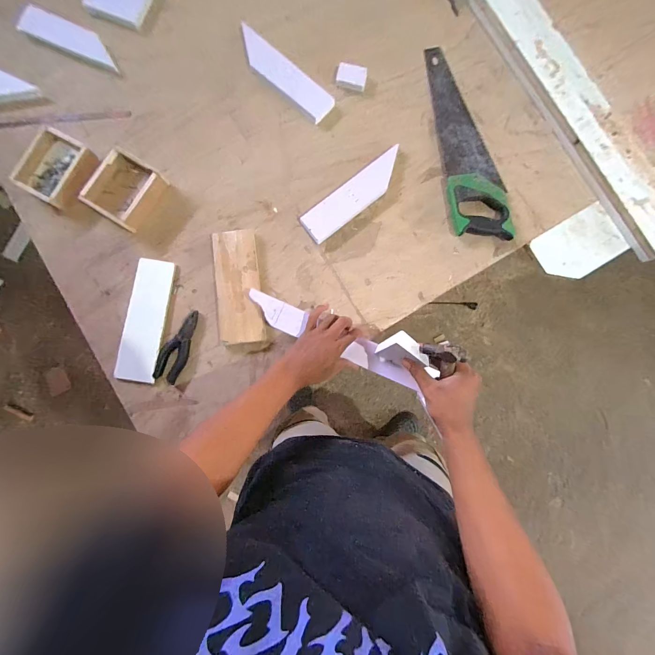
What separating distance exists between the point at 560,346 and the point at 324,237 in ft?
4.288

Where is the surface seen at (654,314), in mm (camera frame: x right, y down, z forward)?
(1455, -57, 1438)

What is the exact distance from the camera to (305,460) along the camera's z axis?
1.649 ft

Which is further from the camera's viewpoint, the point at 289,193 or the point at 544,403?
the point at 544,403

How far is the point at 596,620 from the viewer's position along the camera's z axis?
125.4 centimetres

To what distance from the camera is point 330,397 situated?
136.5 centimetres

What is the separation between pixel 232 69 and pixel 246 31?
0.077m

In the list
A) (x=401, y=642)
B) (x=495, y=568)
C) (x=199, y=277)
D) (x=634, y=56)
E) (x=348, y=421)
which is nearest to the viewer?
(x=401, y=642)

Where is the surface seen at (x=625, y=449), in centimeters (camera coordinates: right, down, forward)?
(126.3, 51.8, 137.0)

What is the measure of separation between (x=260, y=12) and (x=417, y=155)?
463 mm

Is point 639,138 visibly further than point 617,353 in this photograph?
No

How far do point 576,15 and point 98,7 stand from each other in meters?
1.022

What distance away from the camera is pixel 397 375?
586mm

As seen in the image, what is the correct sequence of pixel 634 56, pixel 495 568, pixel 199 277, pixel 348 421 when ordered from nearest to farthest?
1. pixel 495 568
2. pixel 199 277
3. pixel 634 56
4. pixel 348 421

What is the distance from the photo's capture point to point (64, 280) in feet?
2.128

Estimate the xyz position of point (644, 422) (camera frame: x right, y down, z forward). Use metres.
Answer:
(1.362, 0.409, 1.386)

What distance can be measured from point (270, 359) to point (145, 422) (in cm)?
26.7

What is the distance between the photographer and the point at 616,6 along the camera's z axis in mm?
723

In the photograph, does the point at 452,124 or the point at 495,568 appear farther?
the point at 452,124

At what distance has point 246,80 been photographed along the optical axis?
0.678 m

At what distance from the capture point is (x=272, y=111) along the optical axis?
670 millimetres

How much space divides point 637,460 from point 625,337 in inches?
20.46

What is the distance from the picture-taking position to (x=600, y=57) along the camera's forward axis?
2.360ft
